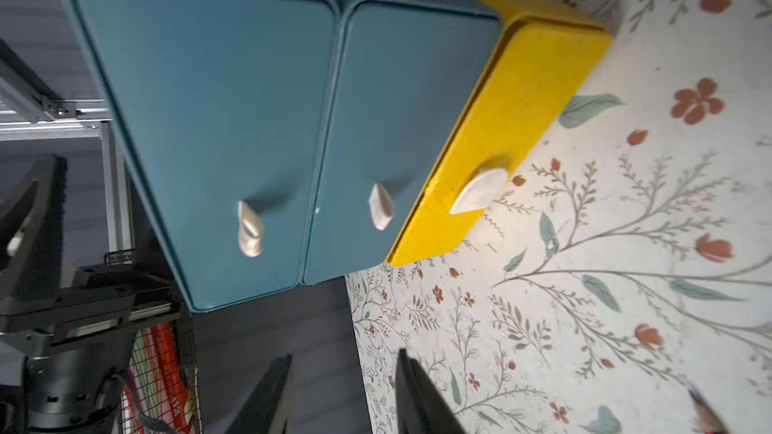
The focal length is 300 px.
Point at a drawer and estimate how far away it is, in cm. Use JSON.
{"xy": [213, 47], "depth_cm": 9.4}
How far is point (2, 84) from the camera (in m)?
0.39
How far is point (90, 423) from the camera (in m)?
0.21
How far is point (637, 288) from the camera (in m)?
0.16
